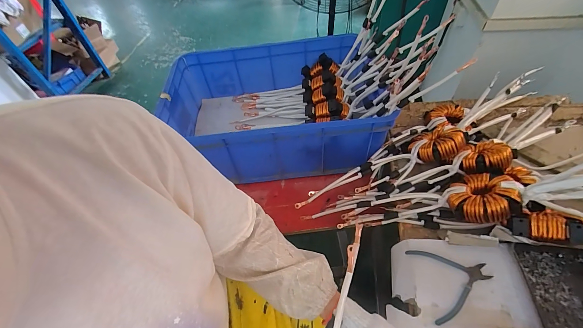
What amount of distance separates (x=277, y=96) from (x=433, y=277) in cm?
73.4

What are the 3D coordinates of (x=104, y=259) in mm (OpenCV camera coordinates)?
(-127, 65, 182)

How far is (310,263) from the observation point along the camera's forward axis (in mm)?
391

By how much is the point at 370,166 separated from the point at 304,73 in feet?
1.470

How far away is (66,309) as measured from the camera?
0.544 ft

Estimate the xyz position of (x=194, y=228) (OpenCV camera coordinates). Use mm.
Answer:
(-93, 62, 259)

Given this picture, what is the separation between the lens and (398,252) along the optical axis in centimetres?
54.4

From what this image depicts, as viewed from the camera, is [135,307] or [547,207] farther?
[547,207]

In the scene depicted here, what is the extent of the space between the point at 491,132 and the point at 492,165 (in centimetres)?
21.9

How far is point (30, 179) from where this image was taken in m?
0.159

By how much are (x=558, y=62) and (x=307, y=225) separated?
4.324 ft

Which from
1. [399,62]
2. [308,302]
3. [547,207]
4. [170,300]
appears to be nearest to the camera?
[170,300]

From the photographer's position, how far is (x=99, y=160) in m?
0.185

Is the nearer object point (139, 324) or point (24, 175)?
point (24, 175)

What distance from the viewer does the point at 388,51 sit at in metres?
0.700

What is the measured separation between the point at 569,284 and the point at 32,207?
29.92 inches

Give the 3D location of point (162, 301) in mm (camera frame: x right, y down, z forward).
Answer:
(-102, 109, 212)

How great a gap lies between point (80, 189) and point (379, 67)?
28.20 inches

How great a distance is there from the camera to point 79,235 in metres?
0.173

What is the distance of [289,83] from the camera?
3.197 ft

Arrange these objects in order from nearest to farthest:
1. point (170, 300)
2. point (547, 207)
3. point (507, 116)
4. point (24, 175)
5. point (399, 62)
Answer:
point (24, 175)
point (170, 300)
point (547, 207)
point (399, 62)
point (507, 116)

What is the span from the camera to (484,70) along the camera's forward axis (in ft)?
4.130

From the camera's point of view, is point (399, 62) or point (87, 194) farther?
point (399, 62)
